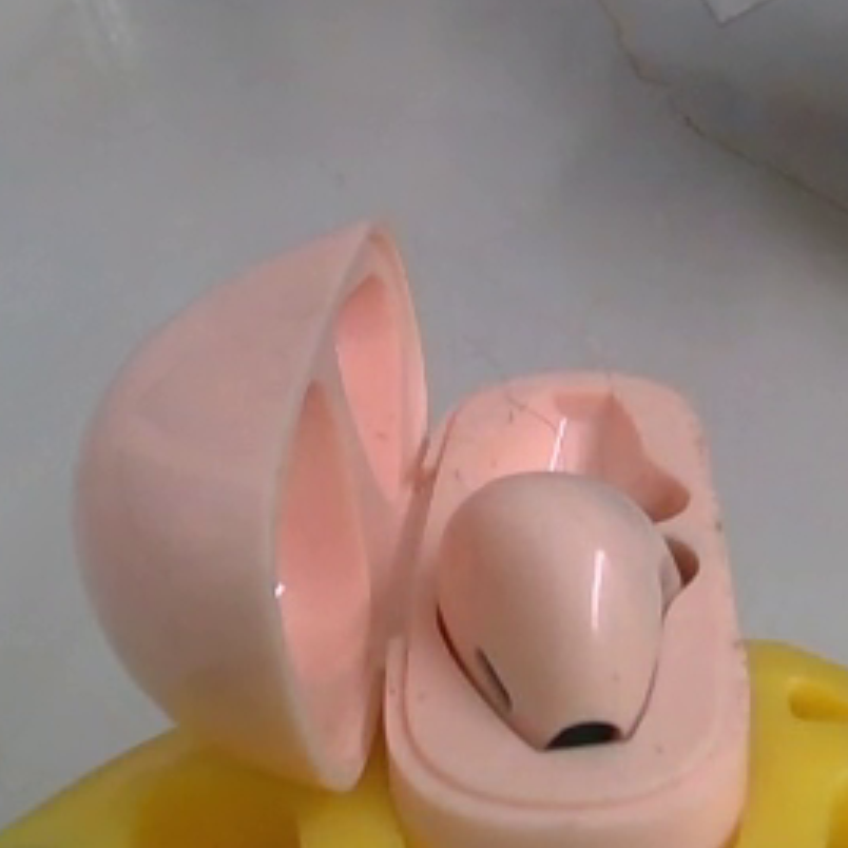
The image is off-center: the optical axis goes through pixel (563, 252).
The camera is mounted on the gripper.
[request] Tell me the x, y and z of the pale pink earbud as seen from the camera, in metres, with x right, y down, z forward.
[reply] (0.000, 0.017, 0.065)
